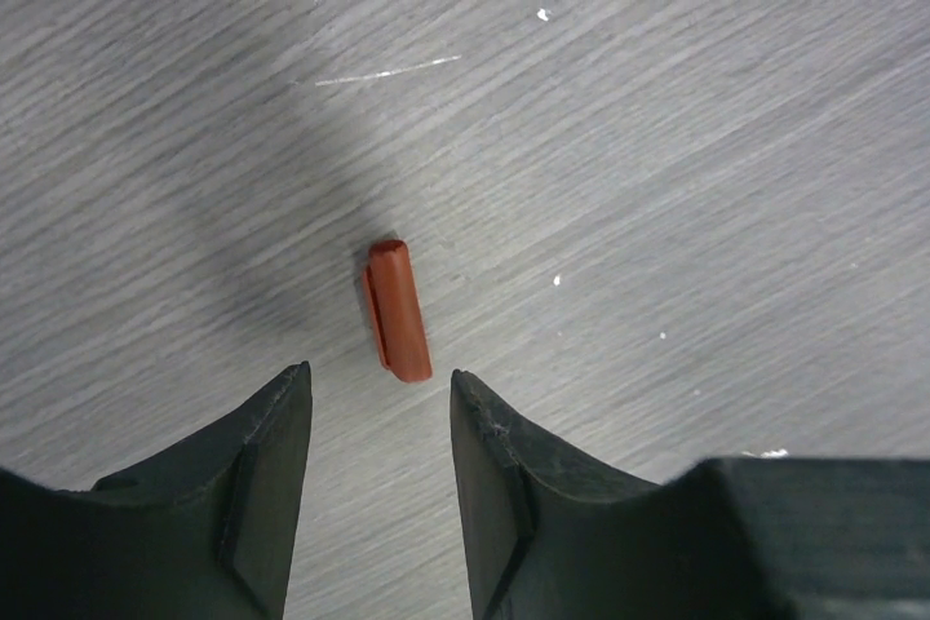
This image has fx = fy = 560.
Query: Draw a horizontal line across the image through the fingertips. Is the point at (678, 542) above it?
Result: No.
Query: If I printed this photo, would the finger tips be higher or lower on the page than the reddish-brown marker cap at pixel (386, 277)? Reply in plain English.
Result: The finger tips are lower in the photo.
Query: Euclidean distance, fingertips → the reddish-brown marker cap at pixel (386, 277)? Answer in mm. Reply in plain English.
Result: 28 mm away.
